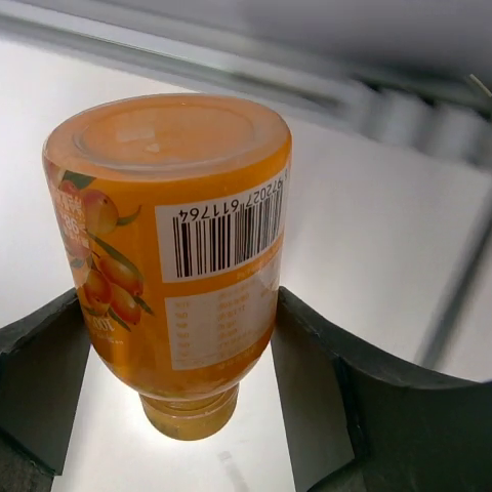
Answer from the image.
[request] Please report the distance between the fingertips and the orange bottle at (168, 185). Measure in metres. Return JSON.
[reply] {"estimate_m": 0.077}
